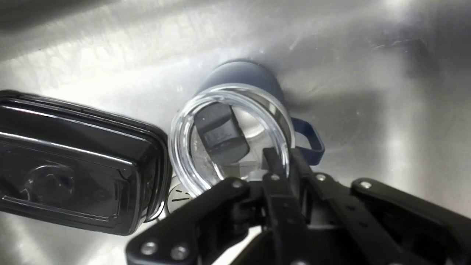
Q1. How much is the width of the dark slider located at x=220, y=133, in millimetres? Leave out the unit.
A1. 30

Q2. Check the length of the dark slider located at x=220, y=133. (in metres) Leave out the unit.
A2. 0.05

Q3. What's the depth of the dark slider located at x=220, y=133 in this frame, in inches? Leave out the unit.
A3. 8

